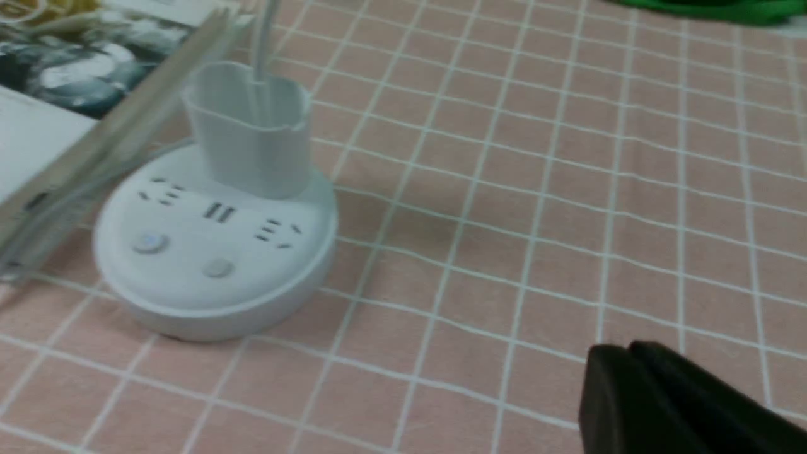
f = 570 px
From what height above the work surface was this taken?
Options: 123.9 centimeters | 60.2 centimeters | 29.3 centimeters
29.3 centimeters
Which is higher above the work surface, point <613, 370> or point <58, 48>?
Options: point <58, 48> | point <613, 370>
point <613, 370>
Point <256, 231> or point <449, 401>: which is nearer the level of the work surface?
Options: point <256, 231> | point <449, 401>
point <449, 401>
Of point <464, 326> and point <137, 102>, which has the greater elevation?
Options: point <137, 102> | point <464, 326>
point <137, 102>
